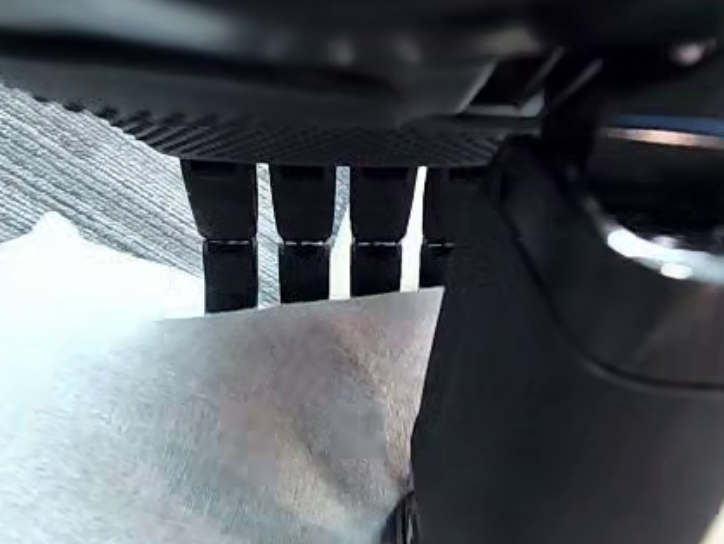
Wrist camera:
The distance from the camera to point column 215, row 328 comes out to 115 millimeters.
The depth at point column 130, row 132 is 74 millimeters.
From the lens, point column 350, row 110 is about 62 millimeters away.
Straight-line distance, point column 215, row 328 to point column 350, row 110: 69 millimeters.
In the comparison between point column 433, row 466 and point column 161, row 418, the closer to the camera is point column 433, row 466.
